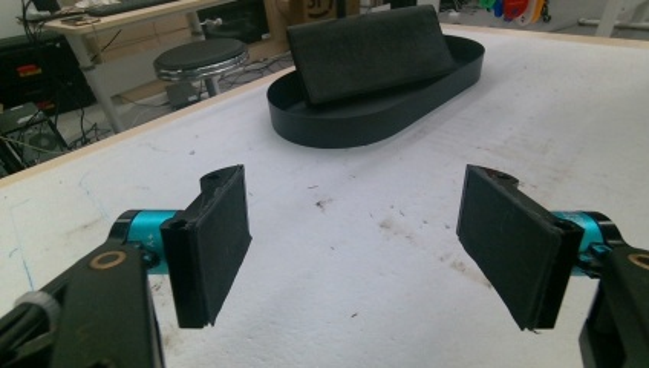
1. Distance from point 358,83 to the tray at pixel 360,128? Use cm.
About 9.8 centimetres
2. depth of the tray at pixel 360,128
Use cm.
About 29.3 centimetres
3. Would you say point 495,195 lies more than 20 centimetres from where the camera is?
No
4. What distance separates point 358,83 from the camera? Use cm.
About 36.9 centimetres
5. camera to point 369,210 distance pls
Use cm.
About 23.4 centimetres
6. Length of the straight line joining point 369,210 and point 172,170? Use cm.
About 18.7 centimetres
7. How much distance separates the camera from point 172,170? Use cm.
About 30.3 centimetres
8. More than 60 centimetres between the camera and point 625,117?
No
